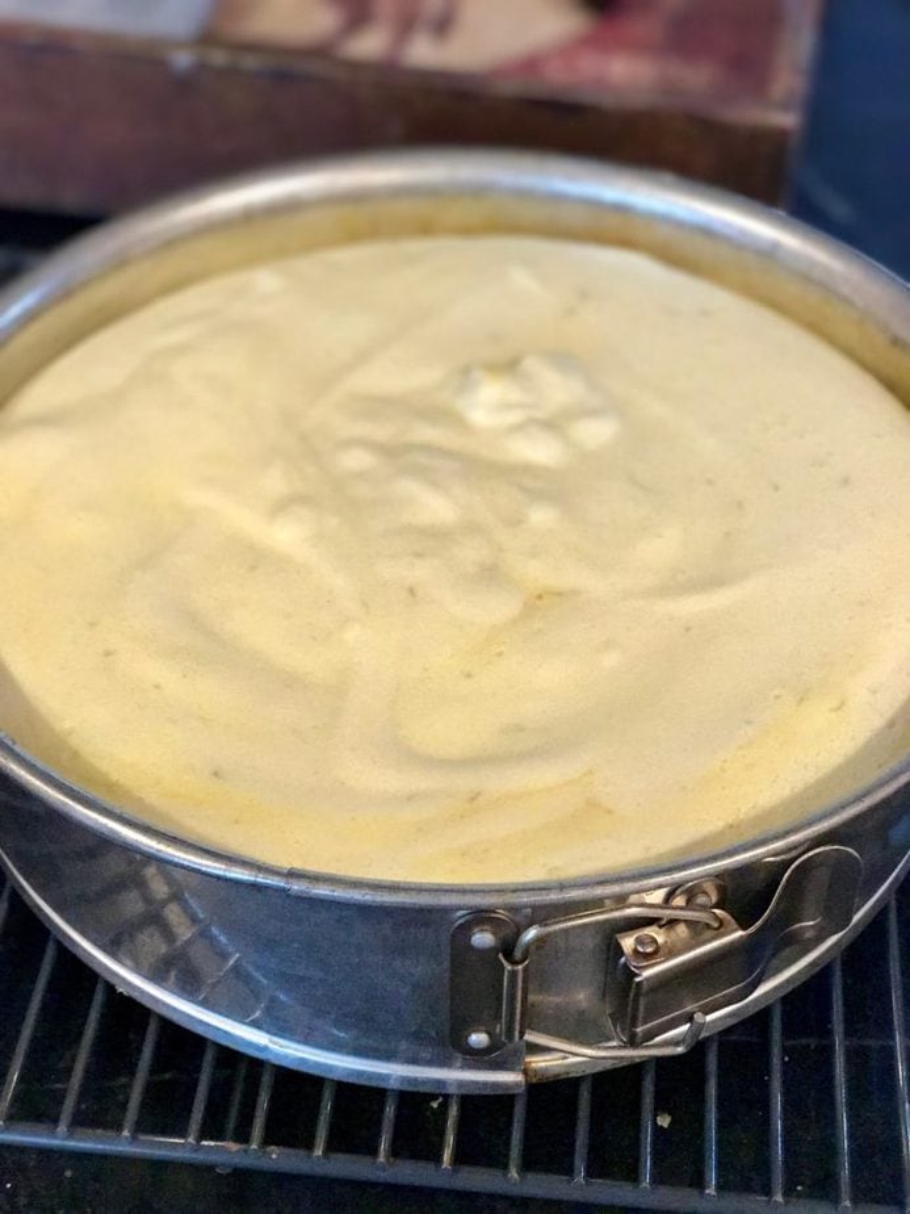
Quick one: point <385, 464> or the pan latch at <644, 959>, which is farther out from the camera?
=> Point <385, 464>
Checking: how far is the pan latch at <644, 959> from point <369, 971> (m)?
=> 0.064 m
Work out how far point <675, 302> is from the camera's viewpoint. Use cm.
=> 65.6 cm
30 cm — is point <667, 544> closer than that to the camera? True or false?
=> False
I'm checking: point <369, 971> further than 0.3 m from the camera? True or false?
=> True
